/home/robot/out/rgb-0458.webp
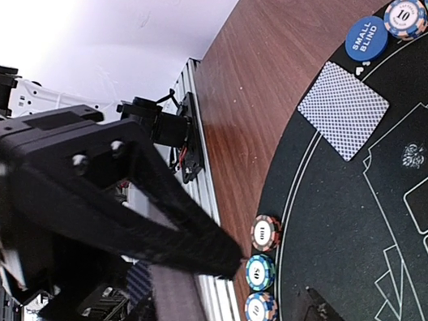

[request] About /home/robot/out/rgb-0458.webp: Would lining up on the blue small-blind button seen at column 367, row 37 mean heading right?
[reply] Yes
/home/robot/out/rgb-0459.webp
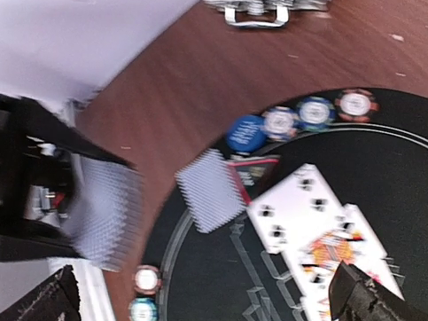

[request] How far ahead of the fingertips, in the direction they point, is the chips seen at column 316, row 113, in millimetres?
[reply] 236 mm
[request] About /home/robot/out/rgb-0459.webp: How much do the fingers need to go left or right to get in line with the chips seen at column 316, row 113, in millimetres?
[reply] Right: 123 mm
